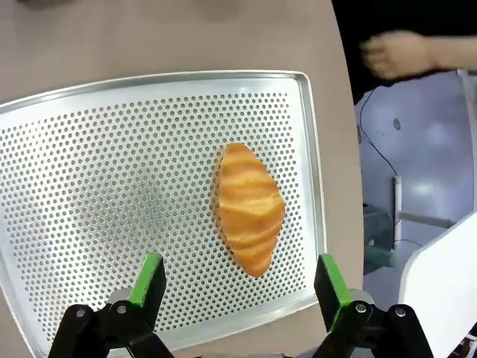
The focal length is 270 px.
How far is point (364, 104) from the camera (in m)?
1.516
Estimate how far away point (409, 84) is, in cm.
168.1
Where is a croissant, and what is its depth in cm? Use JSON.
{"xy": [250, 208], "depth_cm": 25.3}
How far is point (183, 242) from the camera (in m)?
0.284
